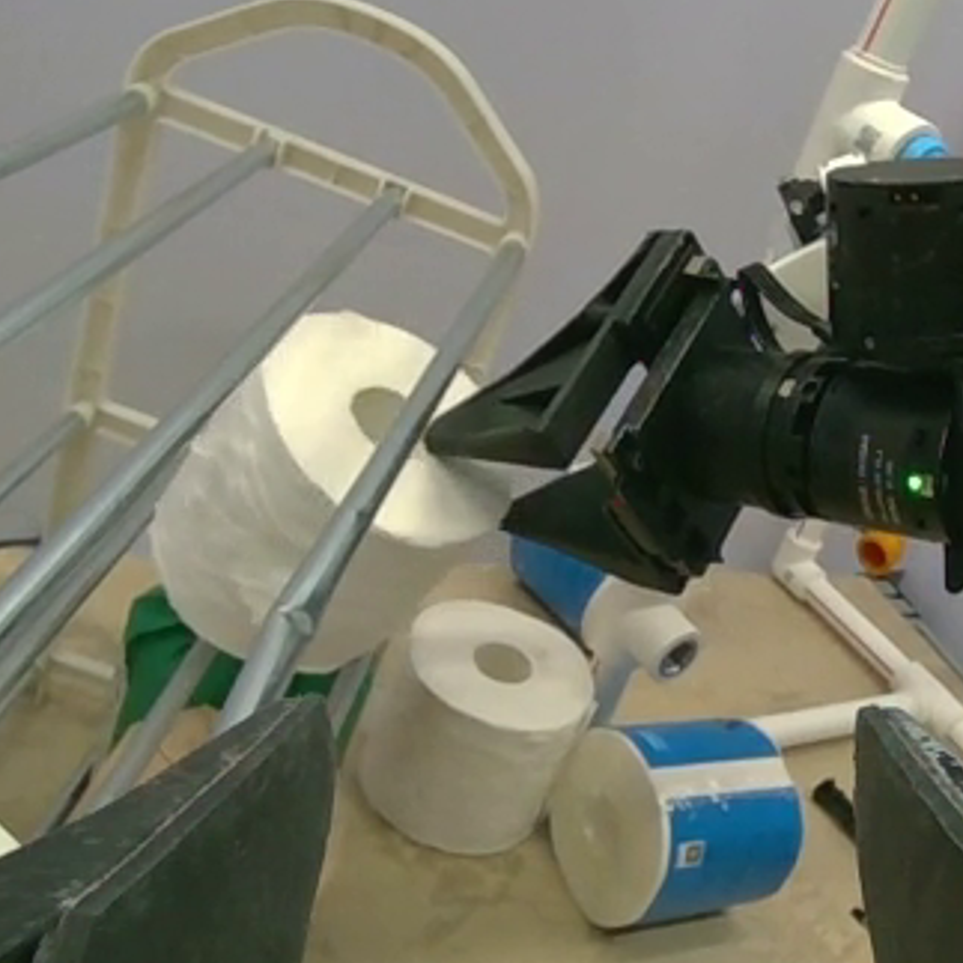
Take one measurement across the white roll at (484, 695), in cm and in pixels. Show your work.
Actual size ~ 14.2 cm
Endpoints: (430, 844), (515, 611)
Size in the image = sqrt((515 - 430)**2 + (844 - 611)**2) = 248 px
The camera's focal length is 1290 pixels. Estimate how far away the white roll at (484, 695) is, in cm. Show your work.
Depth = focal length * actual size / size in the image = 1290 * 14.2 / 248 = 73.9 cm
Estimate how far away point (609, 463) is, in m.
0.439
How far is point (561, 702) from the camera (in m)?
0.730
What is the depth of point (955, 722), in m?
1.023
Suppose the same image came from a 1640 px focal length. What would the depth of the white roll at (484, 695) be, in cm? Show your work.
Depth = focal length * actual size / size in the image = 1640 * 14.2 / 248 = 93.9 cm
